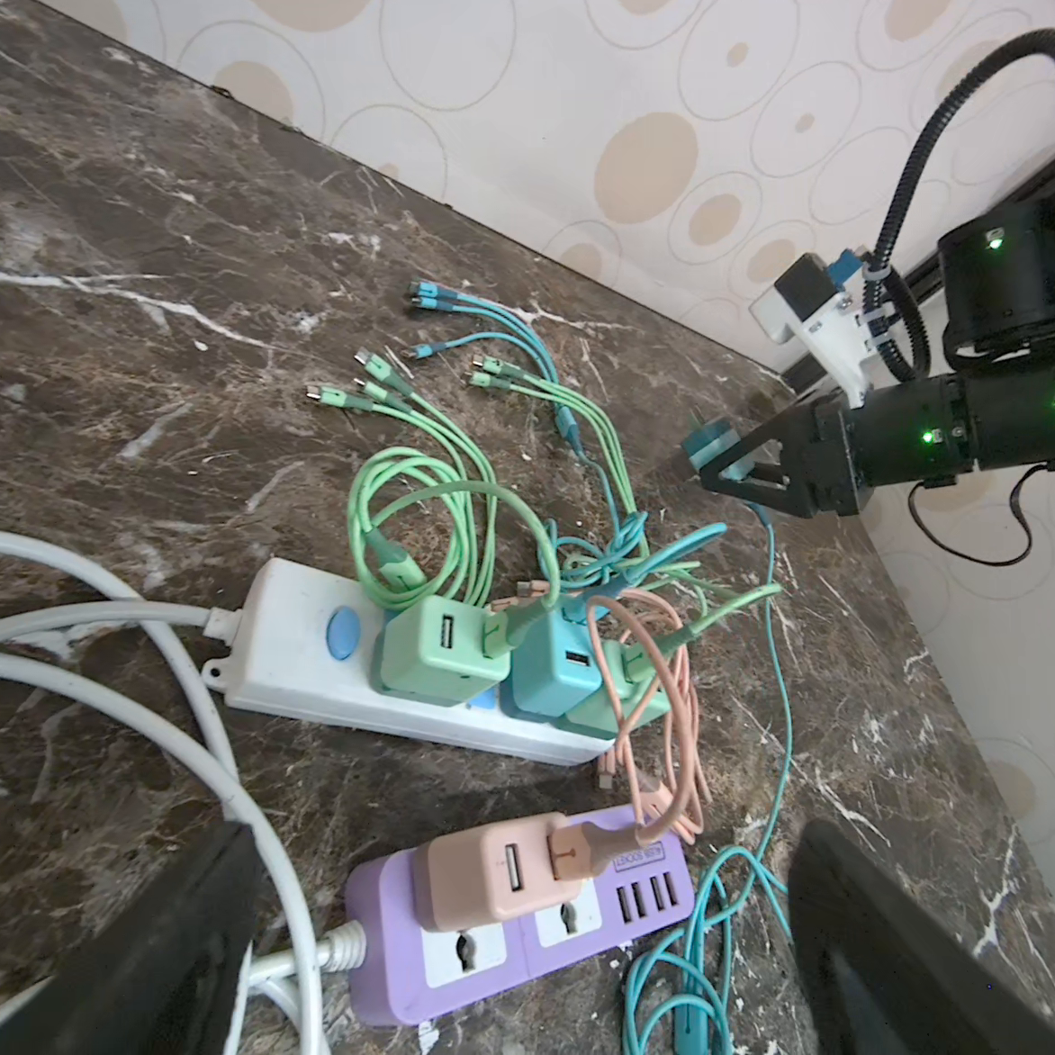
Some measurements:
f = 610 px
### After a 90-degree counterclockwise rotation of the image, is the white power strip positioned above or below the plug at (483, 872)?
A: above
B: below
B: below

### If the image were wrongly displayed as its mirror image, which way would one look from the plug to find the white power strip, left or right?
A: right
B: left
A: right

